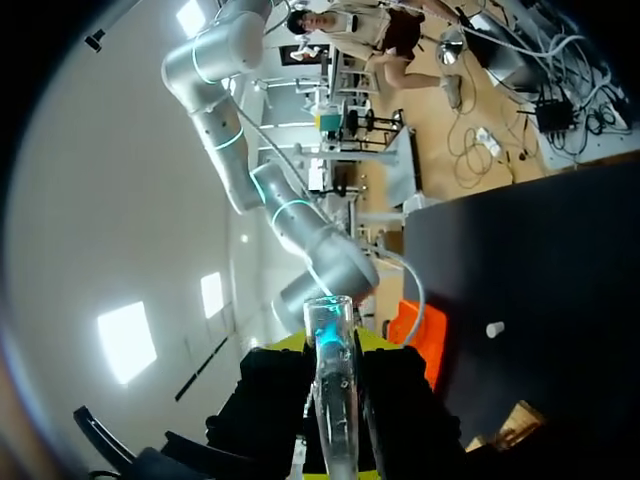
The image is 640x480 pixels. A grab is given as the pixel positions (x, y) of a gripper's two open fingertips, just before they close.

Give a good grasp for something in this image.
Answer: [[496, 315], [501, 341]]

